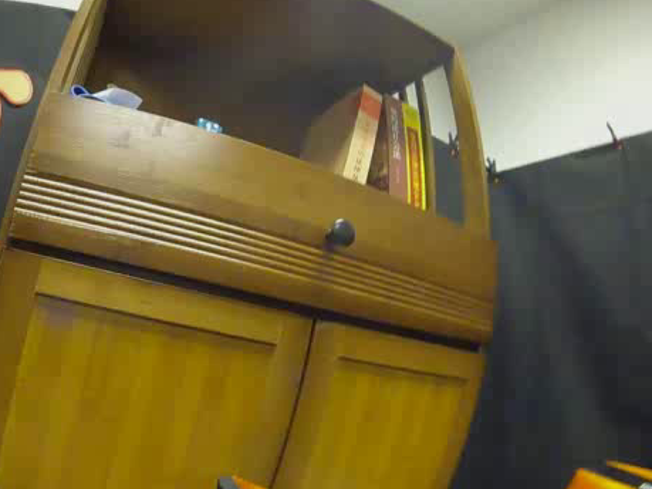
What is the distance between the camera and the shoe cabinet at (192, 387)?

The camera is 34.4 cm from the shoe cabinet at (192, 387).

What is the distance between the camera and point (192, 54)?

The camera is 80.8 cm from point (192, 54).

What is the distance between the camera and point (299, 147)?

The camera is 90.5 cm from point (299, 147).

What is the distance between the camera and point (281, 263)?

The camera is 40.5 cm from point (281, 263).

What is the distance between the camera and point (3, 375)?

The camera is 25.0 cm from point (3, 375).

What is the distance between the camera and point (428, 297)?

The camera is 50.5 cm from point (428, 297).

